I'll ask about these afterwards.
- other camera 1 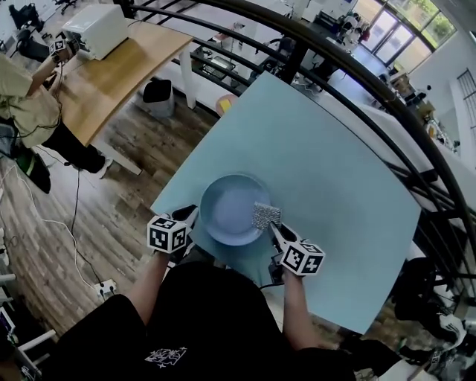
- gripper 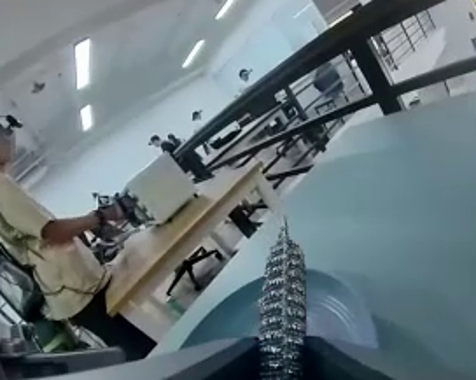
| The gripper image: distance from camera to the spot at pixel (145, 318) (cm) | 84.4 |
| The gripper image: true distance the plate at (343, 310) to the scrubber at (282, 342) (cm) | 15.5 |
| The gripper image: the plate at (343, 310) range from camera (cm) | 21.4 |
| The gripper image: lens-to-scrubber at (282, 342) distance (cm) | 9.2 |
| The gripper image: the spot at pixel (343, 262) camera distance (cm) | 29.3 |
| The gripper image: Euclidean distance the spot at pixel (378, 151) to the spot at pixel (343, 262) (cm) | 28.1 |
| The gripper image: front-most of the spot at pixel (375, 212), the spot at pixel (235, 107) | spot at pixel (375, 212) |
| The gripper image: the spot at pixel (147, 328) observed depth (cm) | 84.1 |
